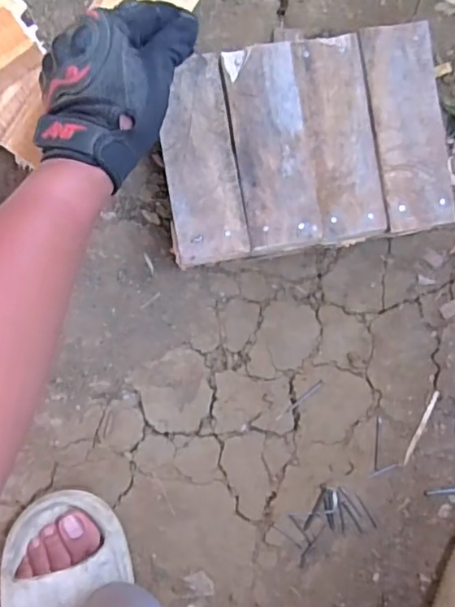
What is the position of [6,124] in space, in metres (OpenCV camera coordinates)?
(-0.204, -0.164, 0.534)

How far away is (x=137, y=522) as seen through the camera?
1.872ft

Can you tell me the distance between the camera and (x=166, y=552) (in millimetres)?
569

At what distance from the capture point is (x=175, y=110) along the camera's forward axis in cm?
48.8

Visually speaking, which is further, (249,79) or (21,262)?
(249,79)

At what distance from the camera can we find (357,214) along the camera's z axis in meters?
0.488

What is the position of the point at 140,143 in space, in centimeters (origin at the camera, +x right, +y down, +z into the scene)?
(-6.4, -11.7, 42.0)

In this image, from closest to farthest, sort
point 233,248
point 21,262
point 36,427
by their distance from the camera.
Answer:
point 21,262, point 233,248, point 36,427

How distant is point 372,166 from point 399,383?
22.3cm

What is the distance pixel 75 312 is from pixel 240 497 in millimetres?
252

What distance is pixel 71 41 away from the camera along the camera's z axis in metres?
0.394

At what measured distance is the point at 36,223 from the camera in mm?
356

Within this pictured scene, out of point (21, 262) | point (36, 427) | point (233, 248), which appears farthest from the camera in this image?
point (36, 427)

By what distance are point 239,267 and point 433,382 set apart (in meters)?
0.231

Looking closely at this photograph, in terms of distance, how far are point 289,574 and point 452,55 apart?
0.555 m

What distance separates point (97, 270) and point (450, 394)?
14.97 inches

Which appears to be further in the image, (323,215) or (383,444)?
(383,444)

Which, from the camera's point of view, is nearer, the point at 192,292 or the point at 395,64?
the point at 395,64

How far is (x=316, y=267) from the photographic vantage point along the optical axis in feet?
1.870

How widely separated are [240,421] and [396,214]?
0.251m

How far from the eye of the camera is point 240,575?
57.5 cm

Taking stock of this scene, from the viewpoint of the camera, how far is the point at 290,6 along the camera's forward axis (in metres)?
0.573

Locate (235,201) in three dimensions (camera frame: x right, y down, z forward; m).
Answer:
(0.007, -0.085, 0.480)
